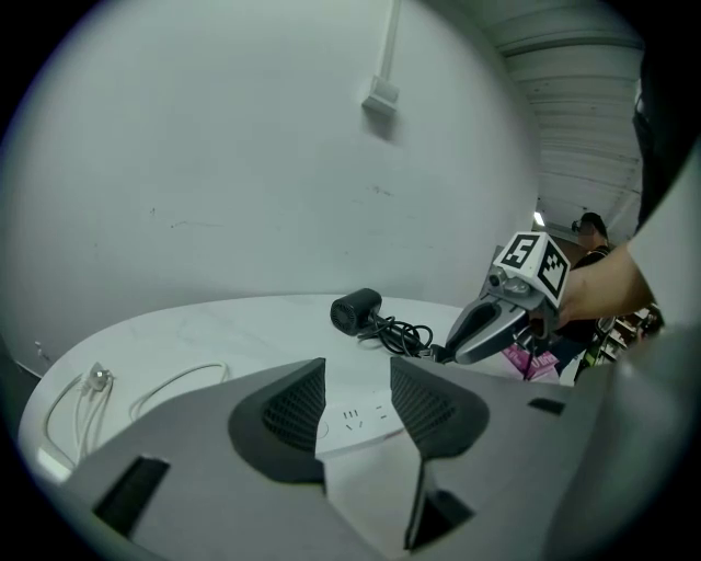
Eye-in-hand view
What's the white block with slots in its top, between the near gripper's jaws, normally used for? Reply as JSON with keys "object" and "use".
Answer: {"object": "power strip", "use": "supplying mains power to plugged-in devices"}
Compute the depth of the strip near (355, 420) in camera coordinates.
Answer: Somewhere near 15.0 centimeters.
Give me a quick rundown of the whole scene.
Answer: A gray gripper with dark ridged jaws is in the foreground over a white table, with a white power strip between its jaws. A second gripper carrying black-and-white markers is on the right by a person's arm, near a black cylindrical device with a coiled black cord. A white cable lies on the left of the table, and another person in a dark cap is in the background on the right.
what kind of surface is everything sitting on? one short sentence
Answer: It's a smooth white tabletop with a rounded edge, set against a plain white wall.
